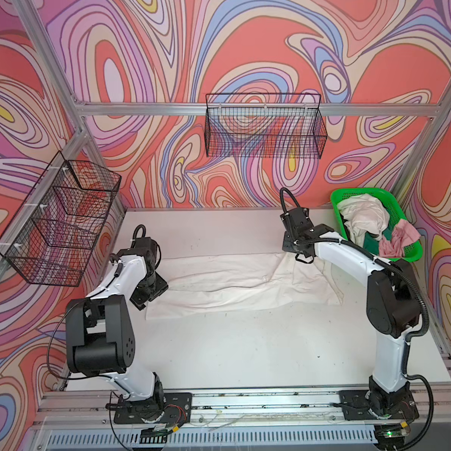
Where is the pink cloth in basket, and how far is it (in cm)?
(403, 234), 103.8 cm
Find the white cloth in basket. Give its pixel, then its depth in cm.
(360, 214), 106.4 cm
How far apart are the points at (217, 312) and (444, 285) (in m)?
0.767
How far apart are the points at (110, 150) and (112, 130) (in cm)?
8.3
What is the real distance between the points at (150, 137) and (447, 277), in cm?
114.1
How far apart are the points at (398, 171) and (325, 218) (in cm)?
34.6
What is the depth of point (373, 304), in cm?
54.6
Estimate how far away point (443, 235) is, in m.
0.932
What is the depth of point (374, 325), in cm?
56.9
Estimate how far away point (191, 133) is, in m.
1.018
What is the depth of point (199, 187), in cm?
119.9
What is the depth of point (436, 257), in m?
0.968
